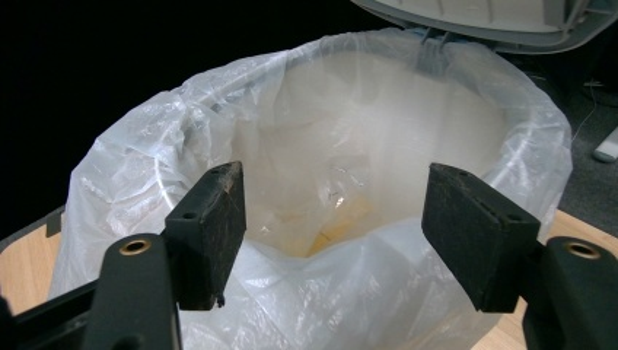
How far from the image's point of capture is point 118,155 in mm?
190

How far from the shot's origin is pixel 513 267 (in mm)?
70

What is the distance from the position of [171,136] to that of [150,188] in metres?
0.043

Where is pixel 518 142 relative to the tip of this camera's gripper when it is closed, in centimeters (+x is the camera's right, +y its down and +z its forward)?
(9.1, -2.2, 3.7)

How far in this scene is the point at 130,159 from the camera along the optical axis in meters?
0.185

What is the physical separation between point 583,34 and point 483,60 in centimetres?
5.9

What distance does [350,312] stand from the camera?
103 millimetres

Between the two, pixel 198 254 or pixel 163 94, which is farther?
pixel 163 94

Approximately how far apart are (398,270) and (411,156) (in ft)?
0.607

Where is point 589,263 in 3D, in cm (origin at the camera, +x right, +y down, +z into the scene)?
(5.4, 1.7, 6.0)

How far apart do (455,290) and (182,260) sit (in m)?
0.094

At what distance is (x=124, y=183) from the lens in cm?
17.5

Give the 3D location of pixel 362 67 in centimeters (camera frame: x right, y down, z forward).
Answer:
(4.6, -9.1, 26.9)

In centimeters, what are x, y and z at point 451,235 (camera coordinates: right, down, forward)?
(3.9, 1.7, 8.6)

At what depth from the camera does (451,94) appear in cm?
22.3

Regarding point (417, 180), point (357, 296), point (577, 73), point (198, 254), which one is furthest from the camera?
point (577, 73)

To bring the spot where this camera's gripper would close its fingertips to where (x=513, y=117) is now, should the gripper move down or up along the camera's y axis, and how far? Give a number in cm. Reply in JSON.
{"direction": "up", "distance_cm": 3.7}

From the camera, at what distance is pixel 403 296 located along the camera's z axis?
0.107 m

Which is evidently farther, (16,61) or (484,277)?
(16,61)

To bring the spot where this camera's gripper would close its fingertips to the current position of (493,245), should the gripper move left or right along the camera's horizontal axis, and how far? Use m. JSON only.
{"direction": "right", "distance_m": 0.032}

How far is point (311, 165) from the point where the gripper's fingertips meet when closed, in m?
0.192

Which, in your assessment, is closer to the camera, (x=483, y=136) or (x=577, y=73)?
(x=483, y=136)

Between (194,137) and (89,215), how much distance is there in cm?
7.7

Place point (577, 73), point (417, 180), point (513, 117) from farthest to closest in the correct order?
point (577, 73) > point (417, 180) > point (513, 117)

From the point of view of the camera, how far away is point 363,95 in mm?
284

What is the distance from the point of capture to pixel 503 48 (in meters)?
0.193

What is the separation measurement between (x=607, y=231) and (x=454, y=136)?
116.7 centimetres
